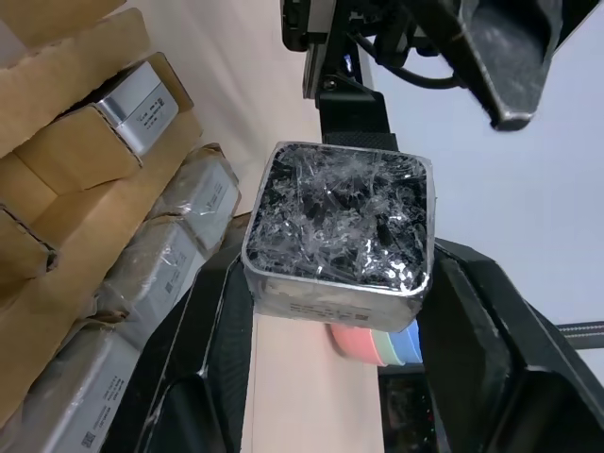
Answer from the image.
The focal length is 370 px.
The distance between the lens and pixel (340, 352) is 17.0 inches.
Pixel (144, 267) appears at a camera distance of 5.4 inches.
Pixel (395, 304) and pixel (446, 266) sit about 0.5 inches from each other.
